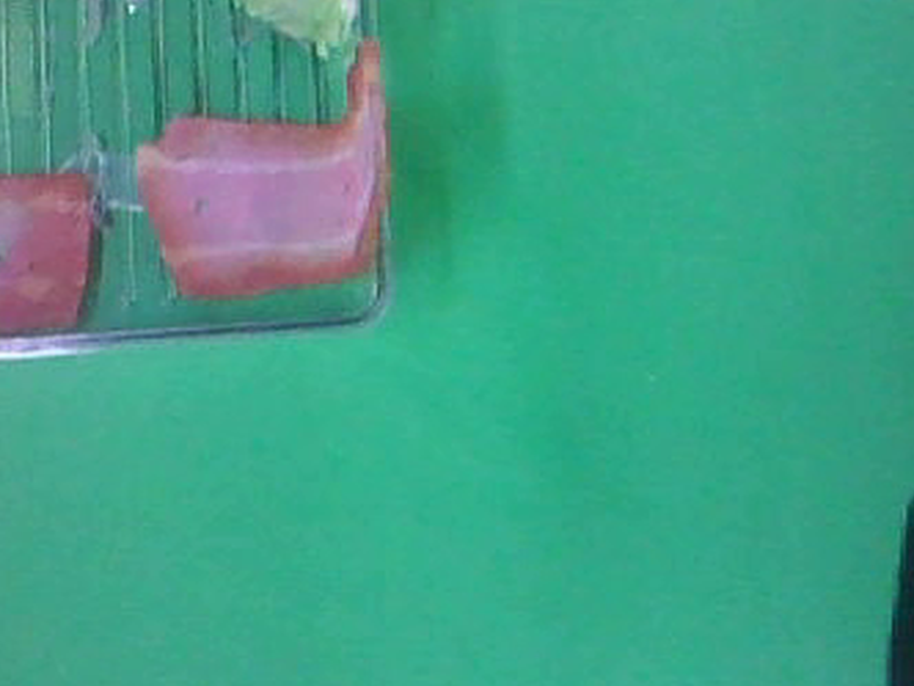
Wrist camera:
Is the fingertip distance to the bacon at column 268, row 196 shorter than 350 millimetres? Yes
